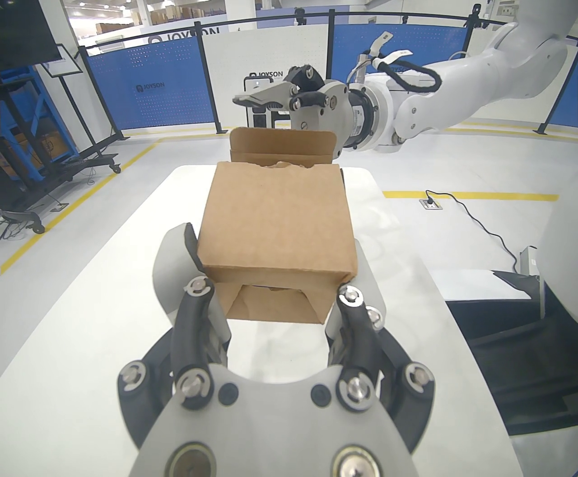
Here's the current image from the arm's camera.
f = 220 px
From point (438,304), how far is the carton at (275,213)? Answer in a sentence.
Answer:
The vector from point (438,304) to the carton at (275,213) has a length of 323 mm.
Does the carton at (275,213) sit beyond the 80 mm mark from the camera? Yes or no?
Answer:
yes
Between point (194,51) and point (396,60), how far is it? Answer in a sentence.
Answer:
Going straight from point (396,60) to point (194,51) covers 3078 mm.
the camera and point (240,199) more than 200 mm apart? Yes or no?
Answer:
no
